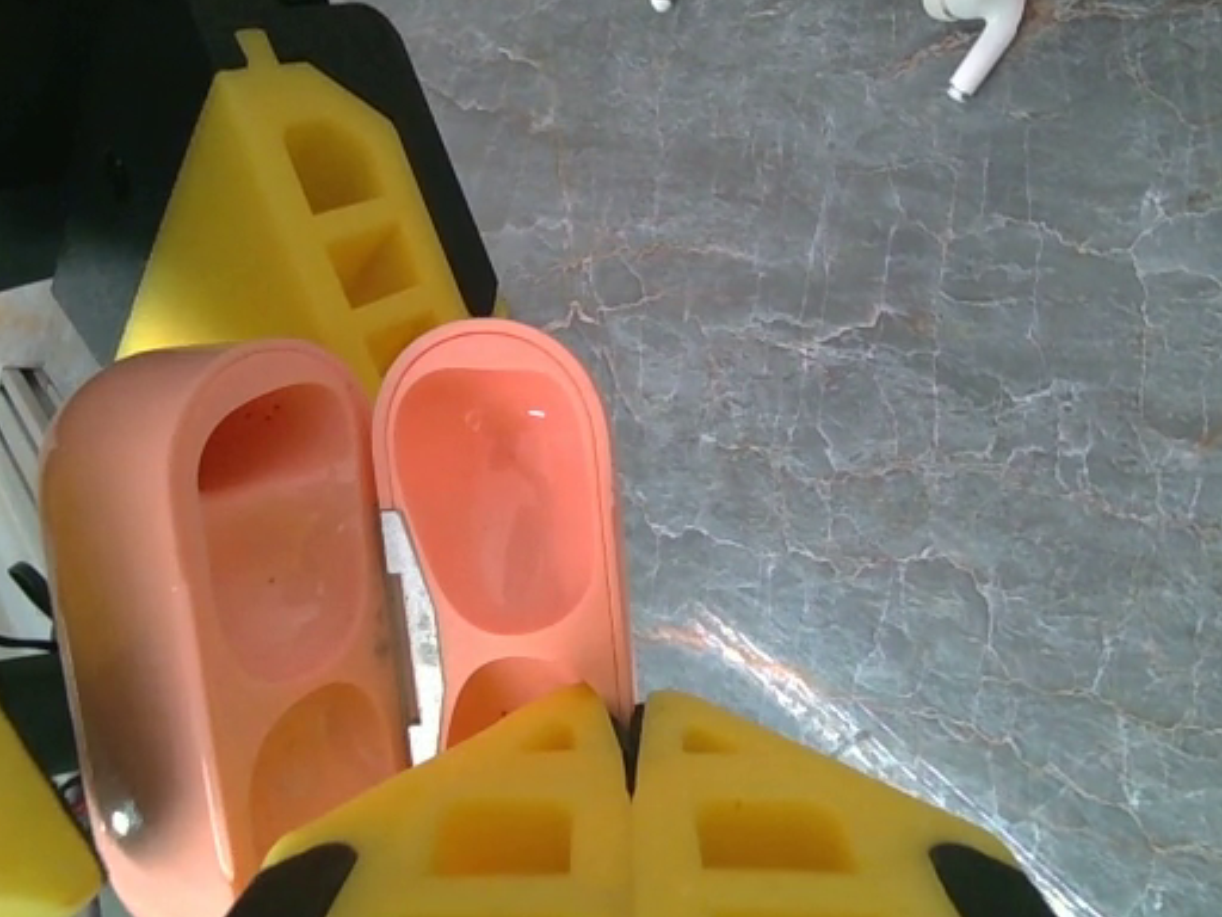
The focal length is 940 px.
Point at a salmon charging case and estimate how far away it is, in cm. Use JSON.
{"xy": [225, 588], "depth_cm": 8.1}
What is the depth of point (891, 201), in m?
0.231
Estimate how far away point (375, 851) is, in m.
0.062
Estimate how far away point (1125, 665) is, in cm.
19.1
